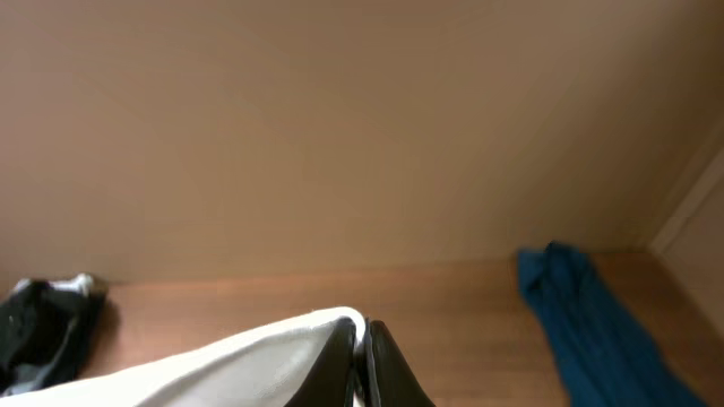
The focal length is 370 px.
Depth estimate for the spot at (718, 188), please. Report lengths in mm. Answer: 615 mm
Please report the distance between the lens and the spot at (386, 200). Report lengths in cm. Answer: 69 cm
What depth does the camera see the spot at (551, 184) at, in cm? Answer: 66 cm
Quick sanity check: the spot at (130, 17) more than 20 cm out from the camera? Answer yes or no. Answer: Yes
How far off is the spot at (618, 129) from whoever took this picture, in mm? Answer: 577 mm
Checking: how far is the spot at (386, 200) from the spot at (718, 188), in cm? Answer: 56 cm
